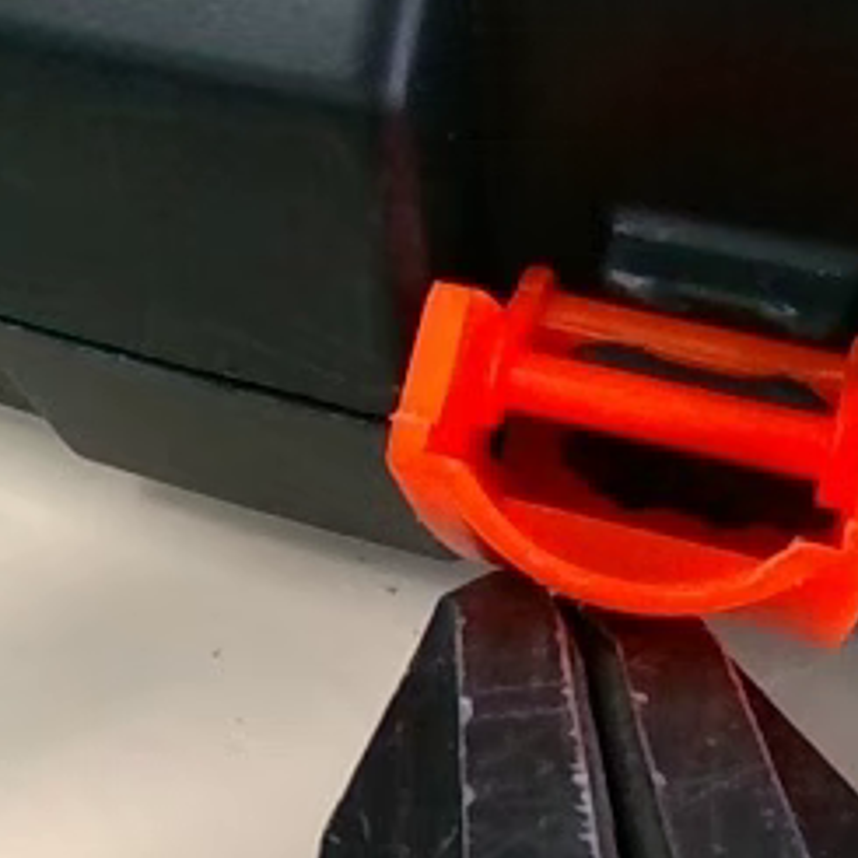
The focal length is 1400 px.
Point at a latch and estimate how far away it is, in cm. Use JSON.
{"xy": [656, 446], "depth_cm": 8.1}
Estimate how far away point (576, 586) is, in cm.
8.0
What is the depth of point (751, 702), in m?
0.078
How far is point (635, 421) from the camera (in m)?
0.076
